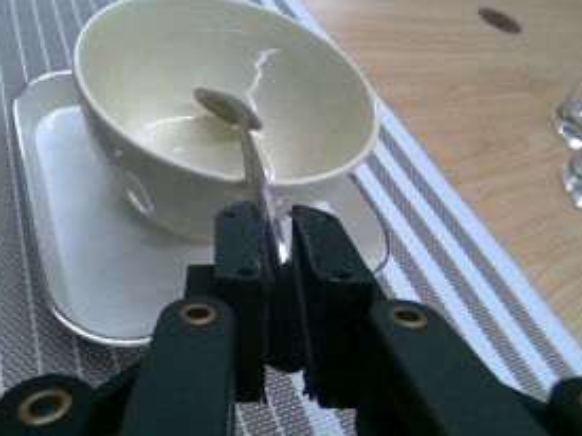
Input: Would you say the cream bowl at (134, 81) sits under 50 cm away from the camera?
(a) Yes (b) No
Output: (a)
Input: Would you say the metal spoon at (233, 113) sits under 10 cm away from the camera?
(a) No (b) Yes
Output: (a)
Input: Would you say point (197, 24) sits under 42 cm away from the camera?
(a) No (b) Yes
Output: (b)
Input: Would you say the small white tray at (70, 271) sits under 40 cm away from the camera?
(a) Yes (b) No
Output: (a)
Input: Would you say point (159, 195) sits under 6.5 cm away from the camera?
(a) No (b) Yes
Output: (a)
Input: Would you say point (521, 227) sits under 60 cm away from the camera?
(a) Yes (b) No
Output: (a)
